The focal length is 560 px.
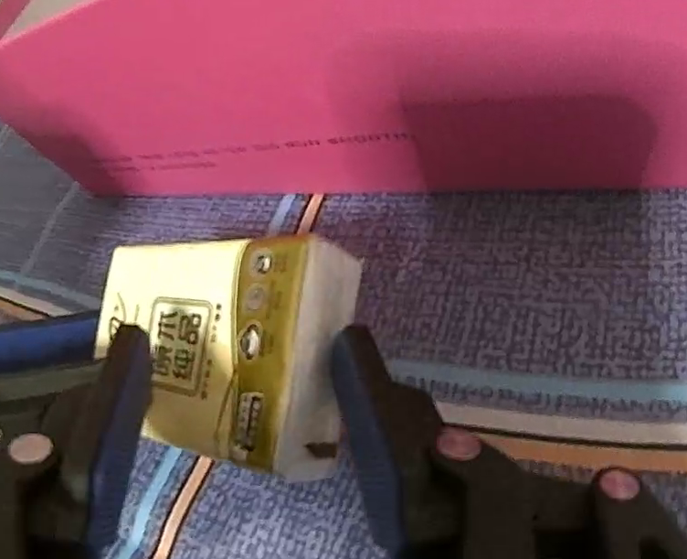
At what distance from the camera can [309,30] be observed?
0.346ft

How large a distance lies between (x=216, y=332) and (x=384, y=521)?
2.32 inches

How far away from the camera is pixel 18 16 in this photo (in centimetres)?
22.8

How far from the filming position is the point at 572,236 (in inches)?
5.38

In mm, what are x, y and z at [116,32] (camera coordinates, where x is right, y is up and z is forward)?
(-54, 60, 119)

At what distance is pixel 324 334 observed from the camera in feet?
0.385

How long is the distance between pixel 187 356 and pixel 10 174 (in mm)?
274

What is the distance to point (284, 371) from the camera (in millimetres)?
111

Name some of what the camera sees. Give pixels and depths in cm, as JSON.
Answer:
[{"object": "open pink box", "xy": [397, 37], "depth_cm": 10.2}, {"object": "yellow tissue pack", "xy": [224, 323], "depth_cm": 11.8}]

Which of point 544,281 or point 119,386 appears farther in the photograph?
point 544,281

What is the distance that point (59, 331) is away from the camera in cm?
13.7

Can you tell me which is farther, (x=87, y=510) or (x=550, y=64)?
(x=550, y=64)

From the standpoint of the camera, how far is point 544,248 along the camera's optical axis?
0.138 m

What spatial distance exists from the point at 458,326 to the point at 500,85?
0.193ft

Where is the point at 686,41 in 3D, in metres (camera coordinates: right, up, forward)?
(0.065, 0.039, 0.081)

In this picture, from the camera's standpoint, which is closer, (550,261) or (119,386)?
(119,386)

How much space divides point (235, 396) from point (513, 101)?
3.38 inches

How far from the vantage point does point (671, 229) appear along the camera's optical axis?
12.4cm
